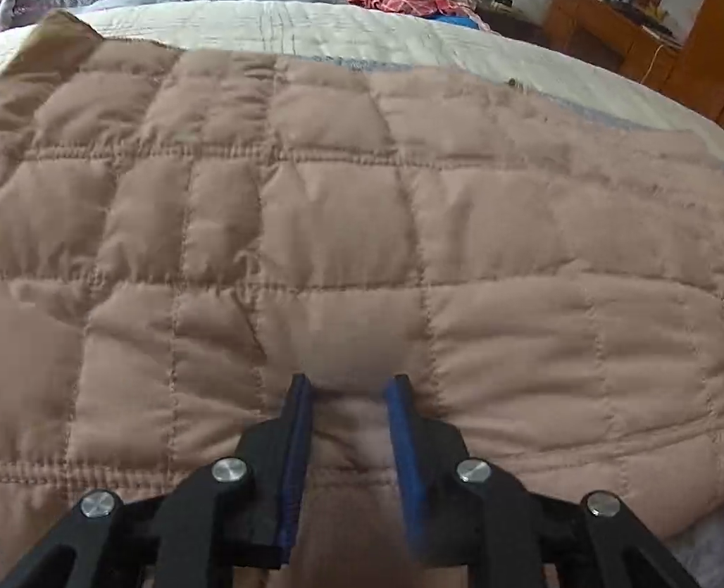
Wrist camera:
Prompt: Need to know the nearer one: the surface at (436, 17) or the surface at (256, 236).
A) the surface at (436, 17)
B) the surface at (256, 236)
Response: B) the surface at (256, 236)

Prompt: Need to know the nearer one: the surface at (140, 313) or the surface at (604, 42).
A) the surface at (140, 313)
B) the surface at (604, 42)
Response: A) the surface at (140, 313)

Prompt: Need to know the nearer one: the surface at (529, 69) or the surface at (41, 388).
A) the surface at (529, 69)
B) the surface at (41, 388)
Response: B) the surface at (41, 388)

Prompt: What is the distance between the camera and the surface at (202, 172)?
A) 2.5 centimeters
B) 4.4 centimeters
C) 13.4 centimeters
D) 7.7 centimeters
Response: C) 13.4 centimeters

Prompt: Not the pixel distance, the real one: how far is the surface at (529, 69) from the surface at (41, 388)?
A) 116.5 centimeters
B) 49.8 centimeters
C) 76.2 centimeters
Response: B) 49.8 centimeters

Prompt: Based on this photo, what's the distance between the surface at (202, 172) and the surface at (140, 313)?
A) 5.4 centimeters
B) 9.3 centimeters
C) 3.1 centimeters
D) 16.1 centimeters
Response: A) 5.4 centimeters

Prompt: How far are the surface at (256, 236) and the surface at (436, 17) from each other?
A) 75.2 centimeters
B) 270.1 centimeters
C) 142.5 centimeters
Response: C) 142.5 centimeters

